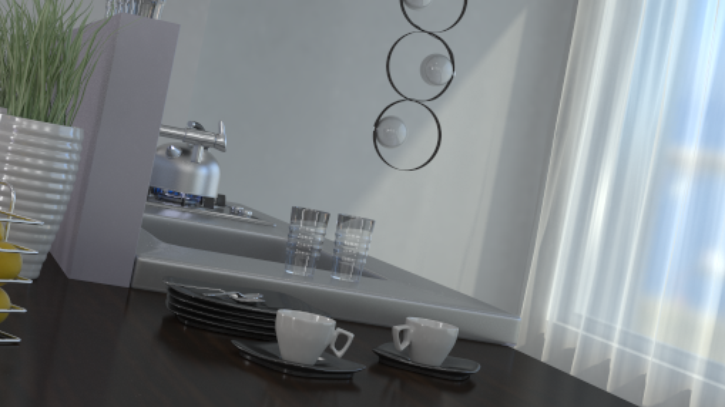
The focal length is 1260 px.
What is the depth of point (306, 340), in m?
1.62
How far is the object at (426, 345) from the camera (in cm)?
184.7
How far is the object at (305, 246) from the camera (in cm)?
229.7
